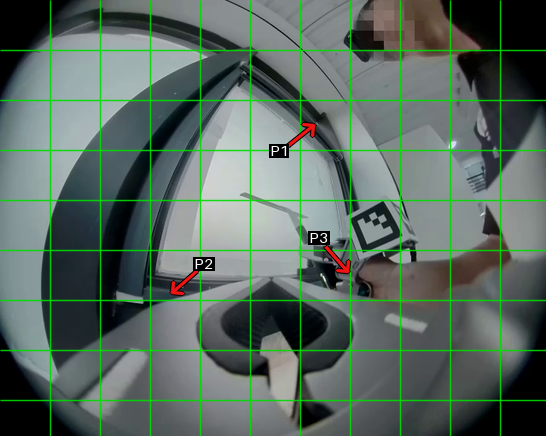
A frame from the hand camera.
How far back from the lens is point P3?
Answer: The camera is 14.8 cm from point P3.
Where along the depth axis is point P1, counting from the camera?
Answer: Point P1 sits about 60.3 cm away.
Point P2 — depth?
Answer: Around 12.1 cm.
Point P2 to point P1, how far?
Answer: The distance is about 84.1 cm.
